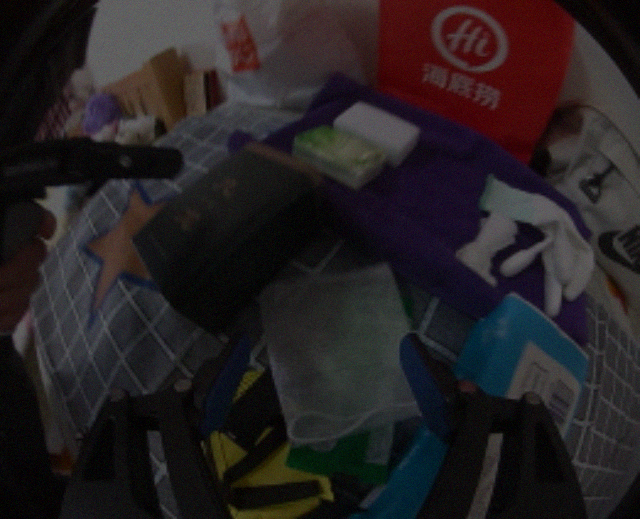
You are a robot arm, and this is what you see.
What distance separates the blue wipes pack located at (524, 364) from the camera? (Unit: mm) 87
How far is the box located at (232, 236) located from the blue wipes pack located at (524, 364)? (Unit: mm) 169
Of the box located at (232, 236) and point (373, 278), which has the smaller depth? box located at (232, 236)
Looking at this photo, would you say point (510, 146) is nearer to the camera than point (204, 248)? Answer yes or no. no
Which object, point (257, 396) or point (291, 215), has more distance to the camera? point (291, 215)
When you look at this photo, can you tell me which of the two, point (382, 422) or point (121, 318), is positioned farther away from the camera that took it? point (121, 318)
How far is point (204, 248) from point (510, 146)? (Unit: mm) 331
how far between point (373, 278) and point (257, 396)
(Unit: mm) 111
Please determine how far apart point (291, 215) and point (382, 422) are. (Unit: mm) 135
